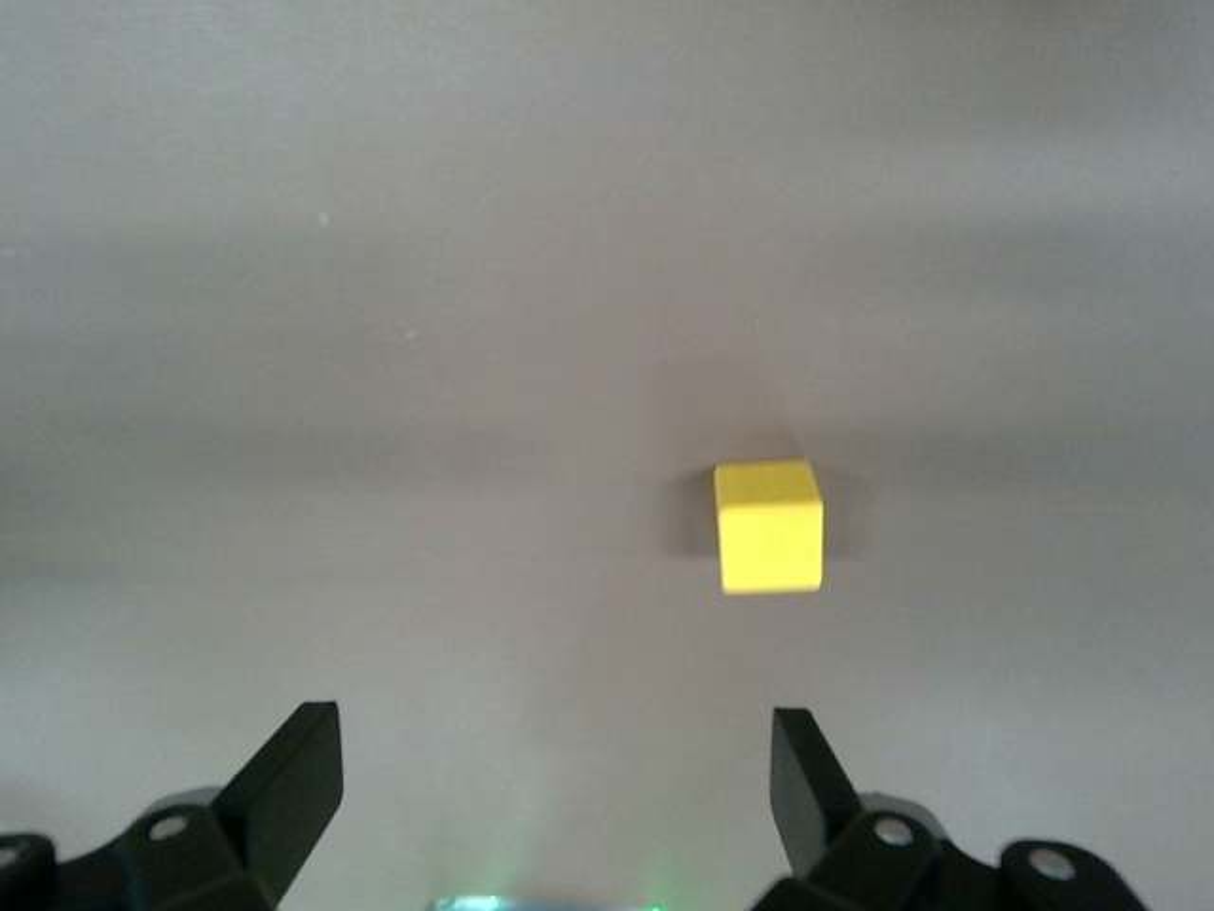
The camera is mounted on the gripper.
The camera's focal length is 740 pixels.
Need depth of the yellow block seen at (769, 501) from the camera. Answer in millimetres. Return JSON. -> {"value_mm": 358}
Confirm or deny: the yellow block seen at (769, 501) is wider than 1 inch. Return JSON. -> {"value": true}
